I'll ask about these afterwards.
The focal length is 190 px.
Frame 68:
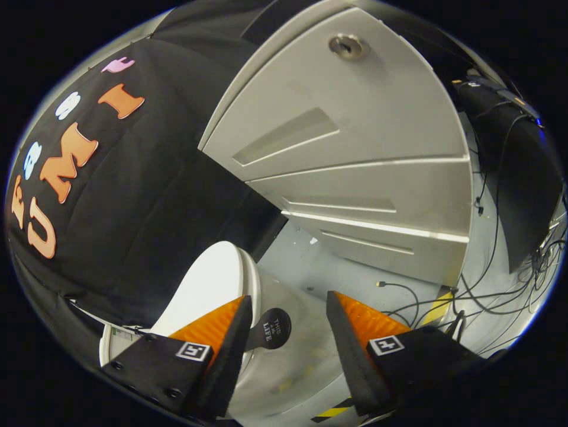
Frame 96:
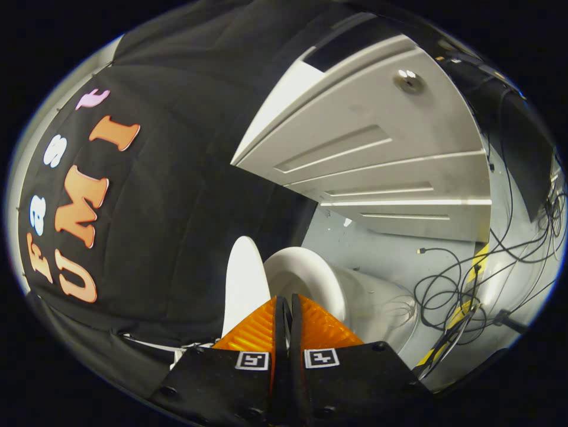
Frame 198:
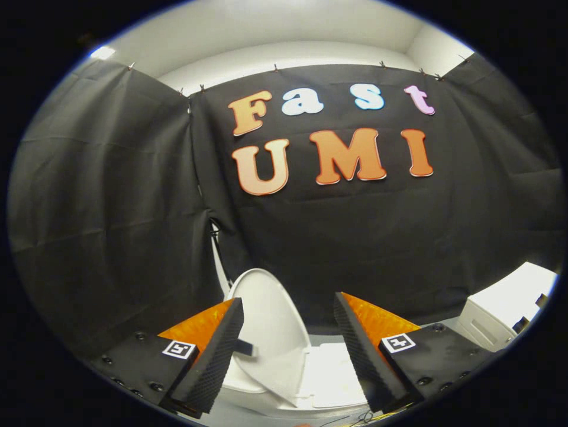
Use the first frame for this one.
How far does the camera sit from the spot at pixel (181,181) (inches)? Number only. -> 26.1
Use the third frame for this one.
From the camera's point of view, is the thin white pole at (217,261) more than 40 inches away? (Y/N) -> Y
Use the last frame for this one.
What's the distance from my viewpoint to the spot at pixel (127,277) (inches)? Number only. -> 22.7
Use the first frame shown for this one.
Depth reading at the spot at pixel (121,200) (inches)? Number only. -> 21.0
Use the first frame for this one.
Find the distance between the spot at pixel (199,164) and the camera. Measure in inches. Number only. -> 26.9
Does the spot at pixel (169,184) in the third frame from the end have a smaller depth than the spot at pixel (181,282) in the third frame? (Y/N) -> Y
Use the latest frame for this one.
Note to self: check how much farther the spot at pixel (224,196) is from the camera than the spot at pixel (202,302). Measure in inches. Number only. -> 10.8
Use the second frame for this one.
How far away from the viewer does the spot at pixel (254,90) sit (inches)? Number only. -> 36.6
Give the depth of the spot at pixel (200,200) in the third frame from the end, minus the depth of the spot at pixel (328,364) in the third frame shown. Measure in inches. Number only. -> 10.4
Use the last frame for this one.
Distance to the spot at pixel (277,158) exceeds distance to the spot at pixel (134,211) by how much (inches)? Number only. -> 15.5
